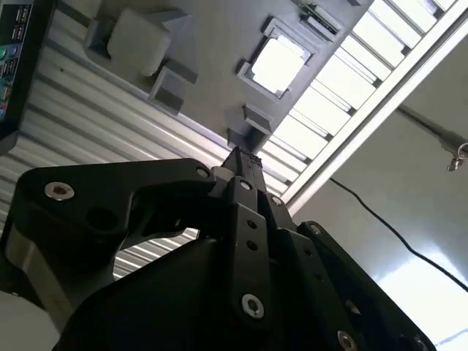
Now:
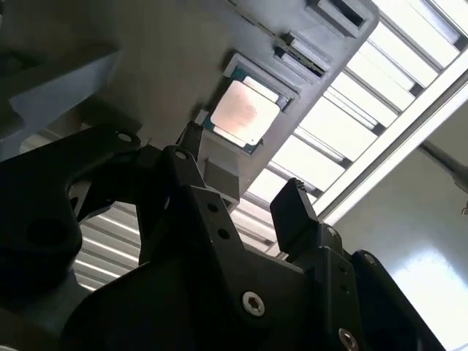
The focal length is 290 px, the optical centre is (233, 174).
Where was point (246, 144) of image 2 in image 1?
[277, 90]
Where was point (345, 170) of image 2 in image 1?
[350, 117]
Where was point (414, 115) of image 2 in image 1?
[404, 72]
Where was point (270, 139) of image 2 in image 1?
[295, 87]
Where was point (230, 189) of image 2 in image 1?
[264, 125]
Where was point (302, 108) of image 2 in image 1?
[319, 64]
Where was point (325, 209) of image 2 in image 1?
[332, 154]
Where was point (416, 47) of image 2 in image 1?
[405, 17]
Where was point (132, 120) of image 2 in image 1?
[191, 71]
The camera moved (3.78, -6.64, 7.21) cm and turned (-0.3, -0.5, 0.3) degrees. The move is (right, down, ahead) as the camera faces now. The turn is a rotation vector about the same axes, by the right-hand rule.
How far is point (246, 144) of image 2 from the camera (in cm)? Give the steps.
Match in image 1: (277, 90)
Lens distortion: small
Corrected for the turn = (277, 90) rotated by (0.3, 0.5, -0.3) degrees = (279, 88)
Disparity in y = 88 - 144 = -56 px
Pixels from centre = 88 - 174 = -86 px
Depth = (focal length * move down - pixels from centre * move ahead) / disparity = (290 * (-6.64) - (-86) * 7.21) / (-56) = (-1925.6 - (-620.06)) / (-56) = -1305.54 / (-56) = 23.3 cm
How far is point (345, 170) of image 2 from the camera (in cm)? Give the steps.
Match in image 1: (350, 117)
Lens distortion: small
Corrected for the turn = (350, 117) rotated by (0.3, 0.5, -0.3) degrees = (353, 115)
Disparity in y = 115 - 170 = -55 px
Pixels from centre = 115 - 174 = -59 px
Depth = (focal length * move down - pixels from centre * move ahead) / disparity = (290 * (-6.64) - (-59) * 7.21) / (-55) = (-1925.6 - (-425.39)) / (-55) = -1500.21 / (-55) = 27.3 cm
